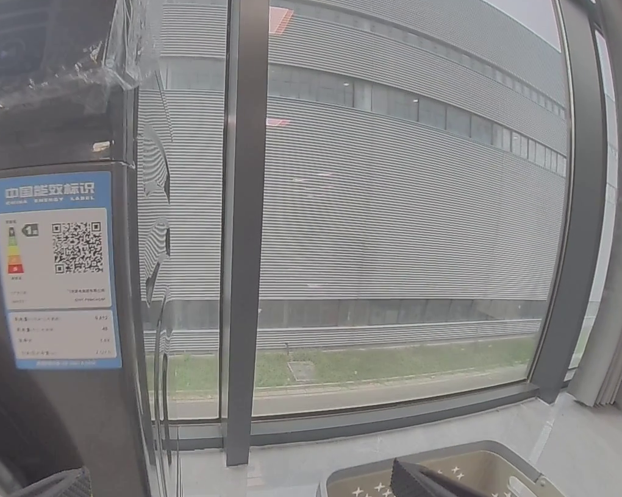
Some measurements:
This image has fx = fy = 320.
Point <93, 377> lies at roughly 0.145 metres from the camera.
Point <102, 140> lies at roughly 0.140 metres from the camera.
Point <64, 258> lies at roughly 0.135 metres from the camera.
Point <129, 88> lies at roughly 0.144 metres from the camera.
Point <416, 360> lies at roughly 1.100 metres from the camera.
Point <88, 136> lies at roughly 0.136 metres from the camera.
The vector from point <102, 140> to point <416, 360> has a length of 1.171 metres.
